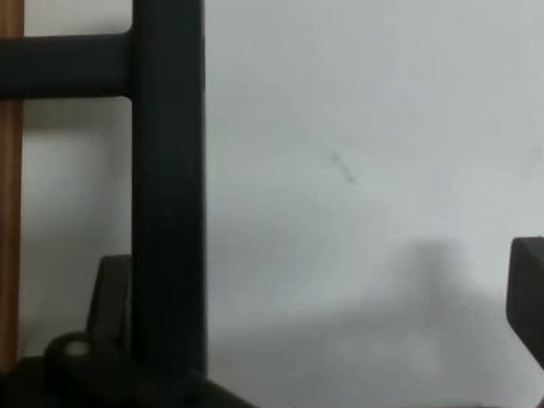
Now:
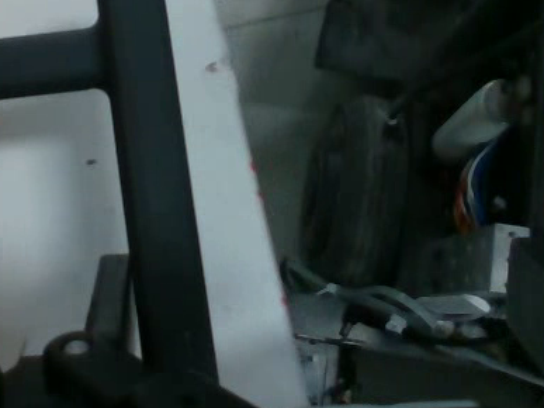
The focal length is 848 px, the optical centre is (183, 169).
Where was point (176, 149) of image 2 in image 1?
moved
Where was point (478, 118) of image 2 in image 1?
out of view
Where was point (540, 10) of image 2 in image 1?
out of view
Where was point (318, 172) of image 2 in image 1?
out of view
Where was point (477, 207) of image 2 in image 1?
out of view
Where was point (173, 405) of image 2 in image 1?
on the gripper
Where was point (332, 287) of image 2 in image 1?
out of view
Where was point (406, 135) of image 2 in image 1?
out of view
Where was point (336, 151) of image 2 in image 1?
out of view
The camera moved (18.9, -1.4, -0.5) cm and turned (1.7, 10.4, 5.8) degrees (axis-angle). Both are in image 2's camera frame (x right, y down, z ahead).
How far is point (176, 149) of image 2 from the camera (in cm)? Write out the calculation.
Same point in image 1: it moved, so can't triangulate
Depth by eye ≈ 18.4 cm
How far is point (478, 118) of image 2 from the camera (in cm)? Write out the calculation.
Same point in image 1: out of view, so can't triangulate
Depth by eye ≈ 58.6 cm
